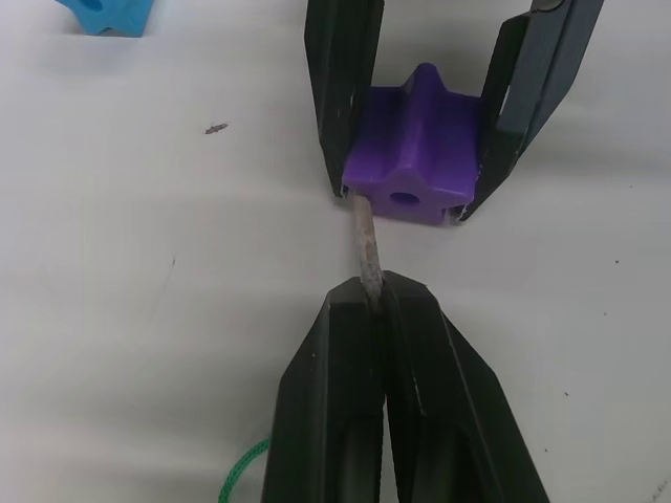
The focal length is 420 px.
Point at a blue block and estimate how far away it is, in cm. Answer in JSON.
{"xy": [127, 23], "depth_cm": 14.6}
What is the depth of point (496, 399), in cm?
6.1
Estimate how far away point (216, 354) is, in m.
0.109
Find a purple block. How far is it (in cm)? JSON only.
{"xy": [413, 156], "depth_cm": 9.4}
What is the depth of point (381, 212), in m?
0.115
